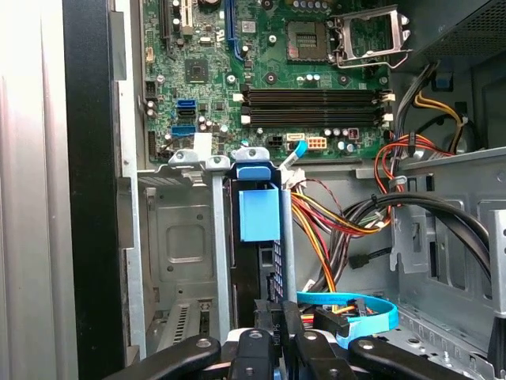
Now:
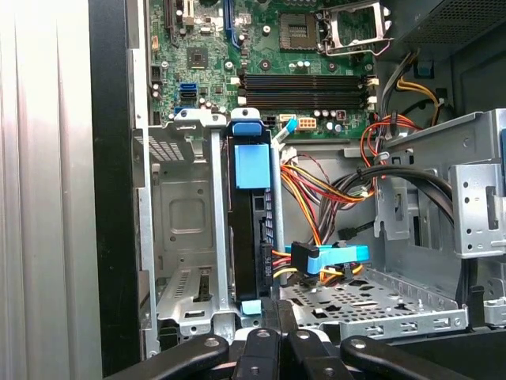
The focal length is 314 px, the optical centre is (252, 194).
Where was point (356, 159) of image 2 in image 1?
[369, 180]
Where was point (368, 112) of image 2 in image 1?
[382, 129]
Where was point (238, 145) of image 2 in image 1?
[243, 190]
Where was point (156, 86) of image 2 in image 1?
[150, 104]
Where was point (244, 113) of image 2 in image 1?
[251, 154]
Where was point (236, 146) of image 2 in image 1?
[241, 192]
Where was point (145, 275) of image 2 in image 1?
[135, 348]
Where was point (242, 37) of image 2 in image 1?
[245, 48]
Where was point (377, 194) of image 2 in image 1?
[394, 223]
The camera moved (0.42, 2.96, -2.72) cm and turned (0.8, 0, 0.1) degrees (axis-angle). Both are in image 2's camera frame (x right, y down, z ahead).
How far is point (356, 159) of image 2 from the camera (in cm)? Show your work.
Same point in image 1: (369, 180)
Lens distortion: small
Corrected for the turn = (369, 180) rotated by (-0.8, 0, -0.1) degrees = (369, 184)
Shift in y = 184 − 159 = 25 px
Pixels from centre = 184 − 194 = -10 px
Depth = (focal length × move down − pixels from centre × move ahead) ÷ shift = (314 × 2.96 − (-10) × (-2.72)) ÷ 25 = (929.44 − 27.2) ÷ 25 = 902.24 ÷ 25 = 36.1 cm
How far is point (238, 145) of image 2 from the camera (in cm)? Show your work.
Same point in image 1: (243, 190)
Lens distortion: small
Corrected for the turn = (243, 190) rotated by (-0.8, 0, -0.1) degrees = (243, 194)
Shift in y = 194 − 145 = 49 px
Pixels from centre = 194 − 194 = 0 px
Depth = (focal length × move down − pixels from centre × move ahead) ÷ shift = (314 × 2.96 − 0 × (-2.72)) ÷ 49 = (929.44 − 0) ÷ 49 = 929.44 ÷ 49 = 19.0 cm
